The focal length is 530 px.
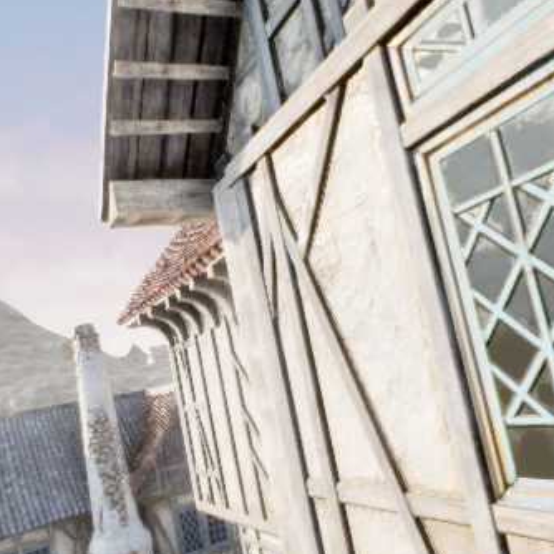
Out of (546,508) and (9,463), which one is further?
(9,463)

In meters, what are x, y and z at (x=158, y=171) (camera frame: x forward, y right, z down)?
(3.79, -0.87, -0.73)

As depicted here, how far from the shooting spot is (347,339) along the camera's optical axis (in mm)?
2622

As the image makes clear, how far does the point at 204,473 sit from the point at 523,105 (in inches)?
249

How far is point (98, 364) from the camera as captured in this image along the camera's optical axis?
13848 mm

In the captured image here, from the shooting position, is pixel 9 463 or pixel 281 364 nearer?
pixel 281 364

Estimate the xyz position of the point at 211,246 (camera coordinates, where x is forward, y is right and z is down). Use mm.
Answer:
(5069, -654, -270)

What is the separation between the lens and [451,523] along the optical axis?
6.97 ft

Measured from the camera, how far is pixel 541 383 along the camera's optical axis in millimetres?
1853

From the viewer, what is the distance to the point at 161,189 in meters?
3.75

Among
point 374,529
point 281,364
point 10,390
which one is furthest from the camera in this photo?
point 10,390

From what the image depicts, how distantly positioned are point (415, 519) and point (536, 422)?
2.40 ft

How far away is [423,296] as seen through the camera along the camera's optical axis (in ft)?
7.15

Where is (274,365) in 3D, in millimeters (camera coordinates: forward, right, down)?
(3109, -33, 531)

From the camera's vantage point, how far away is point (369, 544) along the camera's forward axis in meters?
2.57

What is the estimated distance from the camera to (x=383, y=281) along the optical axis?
2.41 m

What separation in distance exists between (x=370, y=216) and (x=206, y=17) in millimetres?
1941

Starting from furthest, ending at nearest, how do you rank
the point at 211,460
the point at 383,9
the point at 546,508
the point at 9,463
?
the point at 9,463
the point at 211,460
the point at 383,9
the point at 546,508

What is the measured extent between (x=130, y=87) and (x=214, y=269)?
225 cm

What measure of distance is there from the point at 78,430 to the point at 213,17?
14.6 m

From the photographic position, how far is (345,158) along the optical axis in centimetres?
257

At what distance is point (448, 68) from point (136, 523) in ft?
45.6

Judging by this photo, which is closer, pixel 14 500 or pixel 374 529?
pixel 374 529
